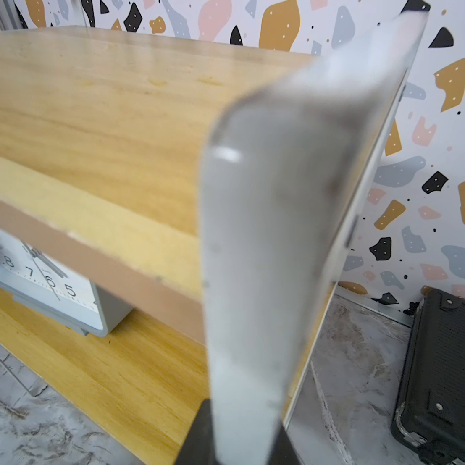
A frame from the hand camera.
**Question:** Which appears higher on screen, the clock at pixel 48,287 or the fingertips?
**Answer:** The clock at pixel 48,287

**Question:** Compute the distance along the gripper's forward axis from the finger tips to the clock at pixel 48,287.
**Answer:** About 13 cm

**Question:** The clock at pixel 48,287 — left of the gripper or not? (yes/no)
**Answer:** Yes

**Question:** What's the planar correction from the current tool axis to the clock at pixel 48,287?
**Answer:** Left by 15 cm; down by 4 cm

